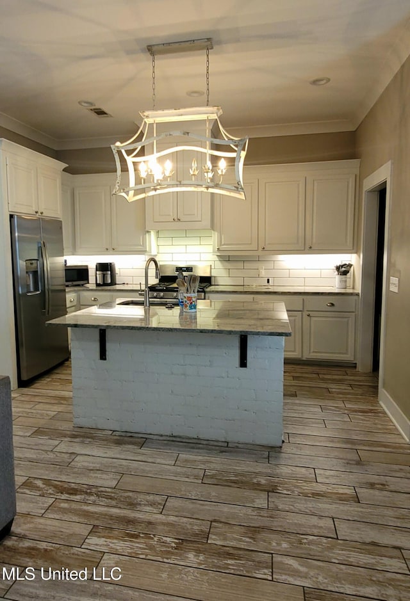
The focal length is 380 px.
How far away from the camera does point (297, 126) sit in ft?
15.4

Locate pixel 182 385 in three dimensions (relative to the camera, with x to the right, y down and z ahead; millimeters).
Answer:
(-165, 616, 2775)

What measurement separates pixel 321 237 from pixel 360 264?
1.96ft

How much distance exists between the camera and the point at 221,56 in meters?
3.05

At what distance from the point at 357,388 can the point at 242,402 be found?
1749mm

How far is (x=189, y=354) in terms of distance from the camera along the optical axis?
9.03 ft

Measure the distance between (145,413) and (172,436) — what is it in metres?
0.26

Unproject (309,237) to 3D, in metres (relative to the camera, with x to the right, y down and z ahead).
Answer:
(1.26, -0.76, 4.64)

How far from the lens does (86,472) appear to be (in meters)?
2.38

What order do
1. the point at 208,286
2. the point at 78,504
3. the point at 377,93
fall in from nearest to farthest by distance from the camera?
the point at 78,504 < the point at 377,93 < the point at 208,286

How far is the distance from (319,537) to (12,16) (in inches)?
139

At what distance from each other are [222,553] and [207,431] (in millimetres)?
1049

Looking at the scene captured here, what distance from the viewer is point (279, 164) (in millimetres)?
4645

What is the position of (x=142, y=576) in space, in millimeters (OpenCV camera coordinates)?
(-263, 1166, 1616)

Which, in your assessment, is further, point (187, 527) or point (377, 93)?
point (377, 93)

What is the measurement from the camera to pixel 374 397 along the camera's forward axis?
362 centimetres

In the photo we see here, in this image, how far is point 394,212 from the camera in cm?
312

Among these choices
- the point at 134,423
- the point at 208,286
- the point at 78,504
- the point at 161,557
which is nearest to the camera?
the point at 161,557

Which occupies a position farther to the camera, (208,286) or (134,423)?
(208,286)

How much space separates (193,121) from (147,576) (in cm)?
428

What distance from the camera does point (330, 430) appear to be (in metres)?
2.93

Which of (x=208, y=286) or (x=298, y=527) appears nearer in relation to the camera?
(x=298, y=527)

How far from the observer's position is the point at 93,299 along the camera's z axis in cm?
495
